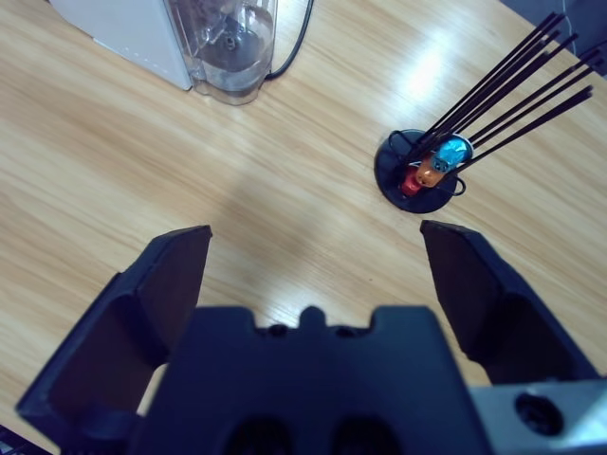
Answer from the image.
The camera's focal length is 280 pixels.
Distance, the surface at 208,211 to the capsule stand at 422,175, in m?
0.23 m.
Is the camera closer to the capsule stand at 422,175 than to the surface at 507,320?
No.
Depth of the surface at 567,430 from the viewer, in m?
0.04 m.
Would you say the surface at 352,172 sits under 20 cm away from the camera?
No.
